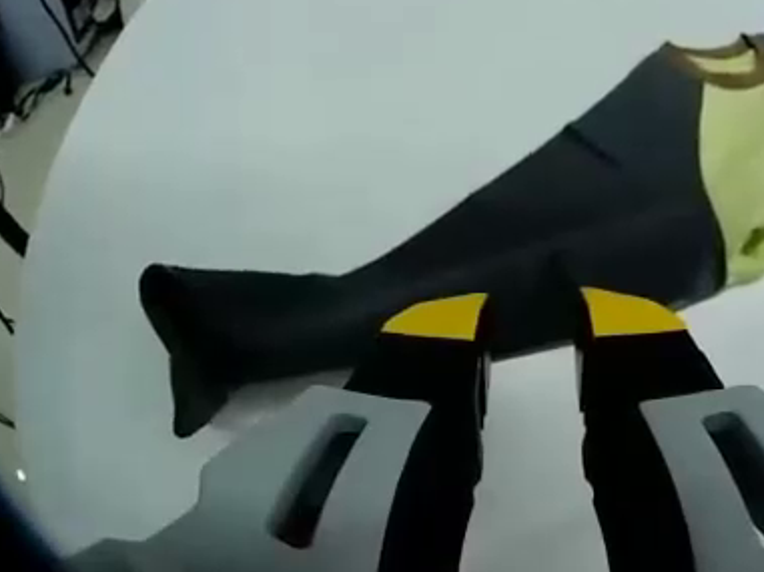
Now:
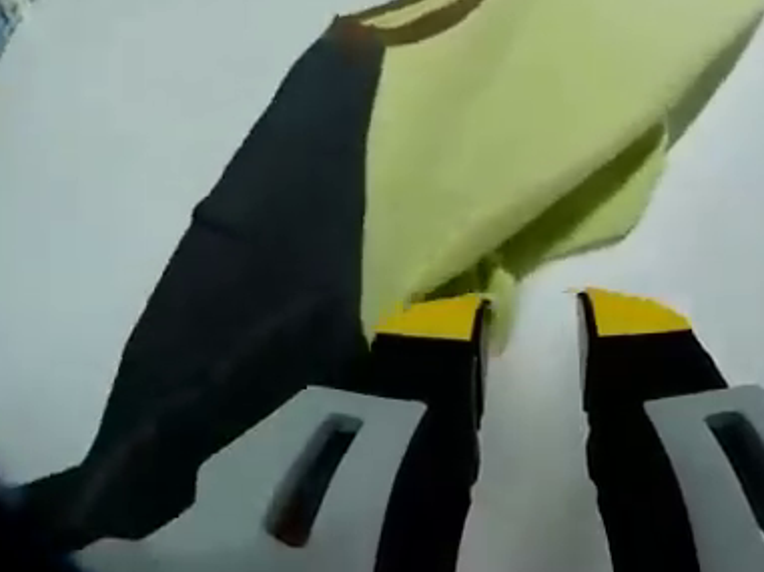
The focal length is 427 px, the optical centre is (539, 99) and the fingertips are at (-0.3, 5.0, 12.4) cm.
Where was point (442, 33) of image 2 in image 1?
[738, 90]
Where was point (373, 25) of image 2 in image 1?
[694, 62]
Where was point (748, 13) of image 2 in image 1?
out of view
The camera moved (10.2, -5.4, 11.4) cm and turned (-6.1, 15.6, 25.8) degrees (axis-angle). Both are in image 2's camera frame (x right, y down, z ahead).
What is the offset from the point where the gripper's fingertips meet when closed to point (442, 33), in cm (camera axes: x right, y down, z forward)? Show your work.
Same point in image 1: (738, 90)
Lens distortion: too large to triangulate
Estimated depth ≈ 23.0 cm
Right of the camera ≈ -5.4 cm
Down from the camera ≈ -3.7 cm
Offset = (right, down, depth) − fingertips = (-5.4, -3.7, 23.0) − (-0.3, 5.0, 12.4) = (-5.1, -8.7, 10.6) cm
Is that point where the fingertips would close? no
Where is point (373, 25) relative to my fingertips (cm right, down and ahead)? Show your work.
Same point in image 1: (694, 62)
Lens distortion: too large to triangulate
Estimated depth ≈ 23.9 cm
Right of the camera ≈ -9.9 cm
Down from the camera ≈ -4.4 cm
Offset = (right, down, depth) − fingertips = (-9.9, -4.4, 23.9) − (-0.3, 5.0, 12.4) = (-9.6, -9.4, 11.5) cm
Is that point where the fingertips would close? no
